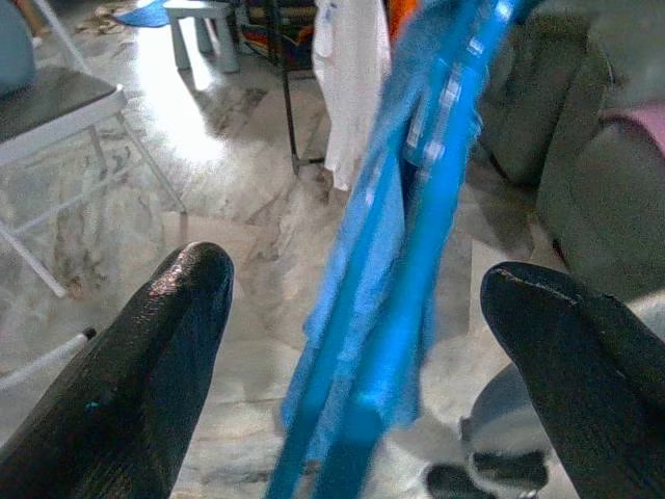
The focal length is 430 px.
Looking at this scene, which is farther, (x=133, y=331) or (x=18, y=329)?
(x=18, y=329)

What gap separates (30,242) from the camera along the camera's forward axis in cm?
123.8

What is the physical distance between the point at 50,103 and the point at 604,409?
122.6cm

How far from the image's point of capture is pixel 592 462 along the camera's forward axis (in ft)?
0.224

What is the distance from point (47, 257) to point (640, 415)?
1.427 metres

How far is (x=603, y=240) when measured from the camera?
0.928 m

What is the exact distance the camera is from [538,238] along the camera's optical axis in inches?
47.55

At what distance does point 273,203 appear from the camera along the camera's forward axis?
4.461ft

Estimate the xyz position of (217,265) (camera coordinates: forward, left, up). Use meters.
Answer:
(0.092, 0.025, -0.003)

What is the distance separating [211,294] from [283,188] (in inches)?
53.45

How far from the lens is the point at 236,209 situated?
134.0 cm

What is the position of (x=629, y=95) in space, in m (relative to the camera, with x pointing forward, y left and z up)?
(0.838, -0.596, 0.312)

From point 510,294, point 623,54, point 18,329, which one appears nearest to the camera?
point 510,294

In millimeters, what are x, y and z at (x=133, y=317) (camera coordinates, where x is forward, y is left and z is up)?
(69, 33, -11)

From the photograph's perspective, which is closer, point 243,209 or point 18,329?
point 18,329

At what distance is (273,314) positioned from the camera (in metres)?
1.054

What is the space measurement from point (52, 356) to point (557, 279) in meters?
1.080

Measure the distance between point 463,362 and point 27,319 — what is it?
1.070m

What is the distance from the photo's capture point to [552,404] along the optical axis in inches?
3.11

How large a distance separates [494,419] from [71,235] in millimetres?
1284

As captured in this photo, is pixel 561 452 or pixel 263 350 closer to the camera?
pixel 561 452

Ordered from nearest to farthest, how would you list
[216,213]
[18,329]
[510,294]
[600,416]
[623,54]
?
[600,416] < [510,294] < [623,54] < [18,329] < [216,213]

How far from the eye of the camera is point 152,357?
6.3cm
